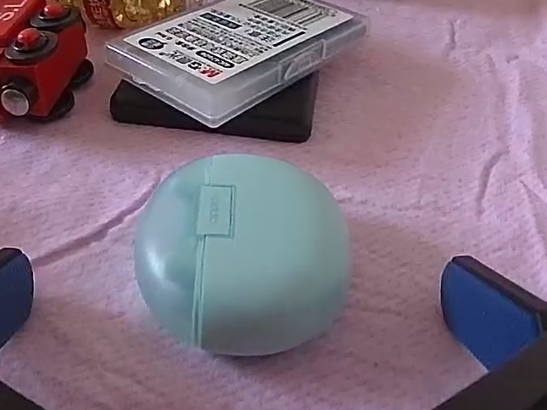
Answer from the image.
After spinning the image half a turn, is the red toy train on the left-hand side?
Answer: no
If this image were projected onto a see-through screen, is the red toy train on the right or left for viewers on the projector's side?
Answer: left
